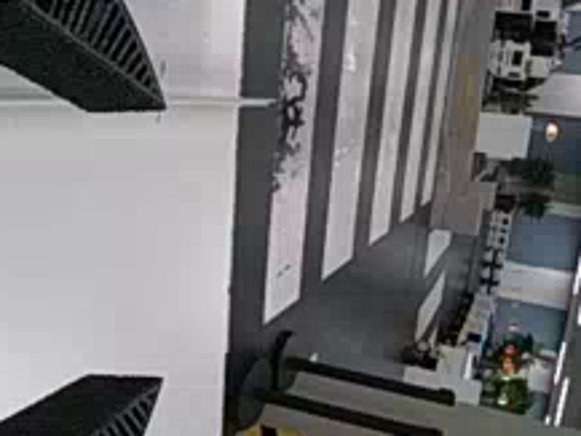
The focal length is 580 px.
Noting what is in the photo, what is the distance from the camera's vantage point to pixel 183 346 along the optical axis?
627mm

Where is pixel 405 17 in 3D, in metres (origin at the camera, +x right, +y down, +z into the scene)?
(0.815, -1.408, 4.058)

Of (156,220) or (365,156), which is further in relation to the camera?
(365,156)

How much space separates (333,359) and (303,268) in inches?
43.24

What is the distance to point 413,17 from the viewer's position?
426.5 cm

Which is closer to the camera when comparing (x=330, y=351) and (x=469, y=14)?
(x=330, y=351)

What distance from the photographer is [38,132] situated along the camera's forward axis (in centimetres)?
41.7

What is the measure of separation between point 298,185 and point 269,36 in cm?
76.5

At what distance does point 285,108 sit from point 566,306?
12325 mm

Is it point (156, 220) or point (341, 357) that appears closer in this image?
point (156, 220)

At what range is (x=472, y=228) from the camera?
663.5cm

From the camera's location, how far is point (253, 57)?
2.216 metres

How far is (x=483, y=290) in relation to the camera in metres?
13.691

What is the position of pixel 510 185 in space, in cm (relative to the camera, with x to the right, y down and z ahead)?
(519.2, -76.6, 1324.7)

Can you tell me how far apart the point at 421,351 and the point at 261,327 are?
15.203 feet

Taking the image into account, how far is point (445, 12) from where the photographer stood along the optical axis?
5.346 m

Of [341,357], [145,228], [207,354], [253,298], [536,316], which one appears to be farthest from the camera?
[536,316]

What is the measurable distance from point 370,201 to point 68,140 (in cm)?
366.6

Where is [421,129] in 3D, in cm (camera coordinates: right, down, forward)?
(120.3, -80.5, 522.9)

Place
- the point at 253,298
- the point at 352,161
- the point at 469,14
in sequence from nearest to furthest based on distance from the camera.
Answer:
1. the point at 253,298
2. the point at 352,161
3. the point at 469,14

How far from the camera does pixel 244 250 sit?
7.890 ft

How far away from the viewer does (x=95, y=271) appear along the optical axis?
487mm

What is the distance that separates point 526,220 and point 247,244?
39.703ft
